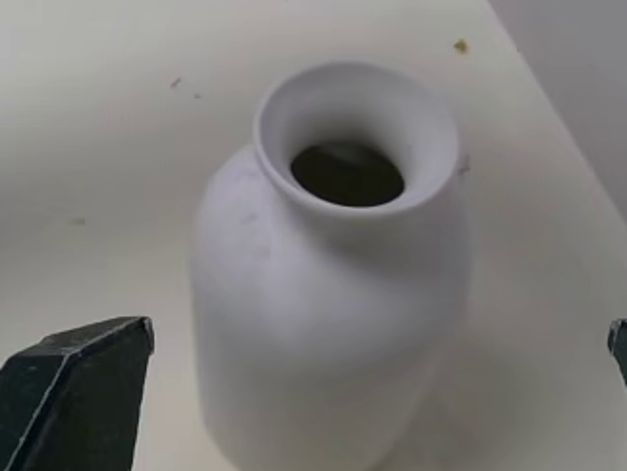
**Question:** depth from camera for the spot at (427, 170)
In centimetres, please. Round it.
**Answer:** 18 centimetres

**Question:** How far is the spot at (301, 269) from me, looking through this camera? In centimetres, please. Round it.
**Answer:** 17 centimetres

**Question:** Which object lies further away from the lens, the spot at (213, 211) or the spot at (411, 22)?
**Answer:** the spot at (411, 22)

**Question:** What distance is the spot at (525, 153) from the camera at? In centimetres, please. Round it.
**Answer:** 39 centimetres

